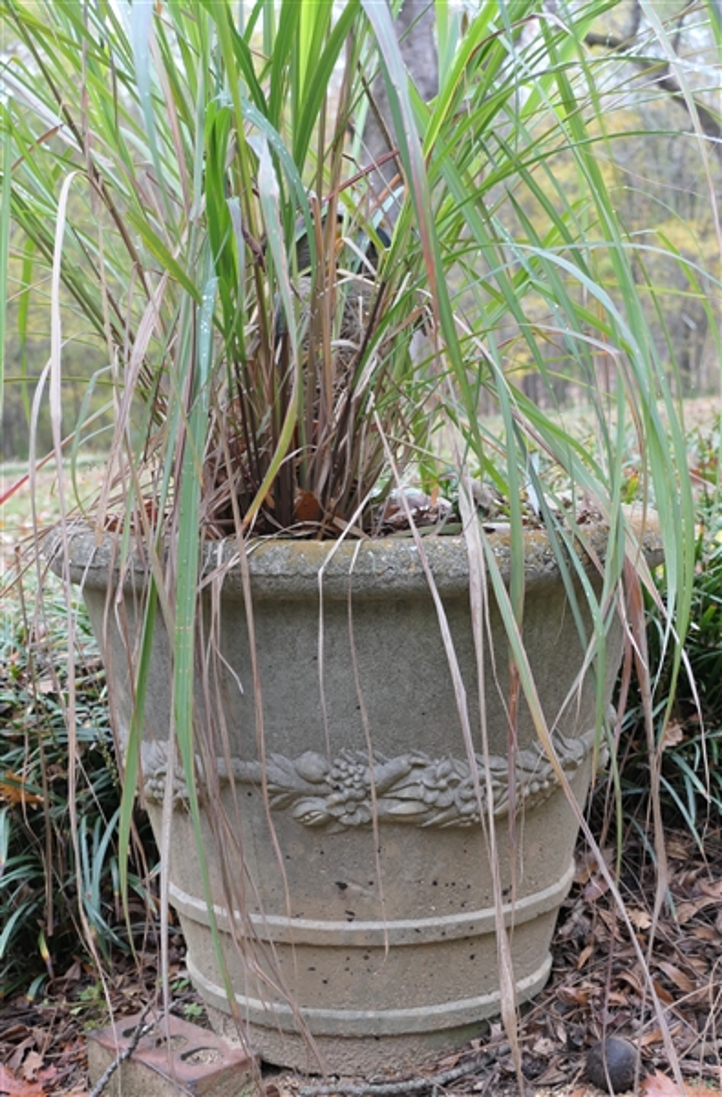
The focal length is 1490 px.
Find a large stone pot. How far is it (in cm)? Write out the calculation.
Location: (346, 816)
Edge pixels: (335, 547), (395, 1063)
Size in pixels = √((395 − 335)² + (1063 − 547)²) = 519 px
Physical size ≈ 56.6 cm
Depth = focal length × physical size ÷ size in pixels = 1490 × 56.6 ÷ 519 = 162.5 cm
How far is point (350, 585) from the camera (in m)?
1.51
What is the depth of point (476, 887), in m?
1.65
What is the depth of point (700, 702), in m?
2.21
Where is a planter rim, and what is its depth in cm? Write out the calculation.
Location: (348, 562)
Edge pixels: (52, 567), (660, 551)
Size in pixels = √((660 − 52)² + (567 − 551)²) = 608 px
Physical size ≈ 61.9 cm
Depth = focal length × physical size ÷ size in pixels = 1490 × 61.9 ÷ 608 = 151.7 cm
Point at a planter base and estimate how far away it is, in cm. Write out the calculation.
Location: (366, 971)
Edge pixels: (205, 1001), (549, 964)
Size in pixels = √((549 − 205)² + (1001 − 964)²) = 346 px
Physical size ≈ 38.8 cm
Depth = focal length × physical size ÷ size in pixels = 1490 × 38.8 ÷ 346 = 167.1 cm
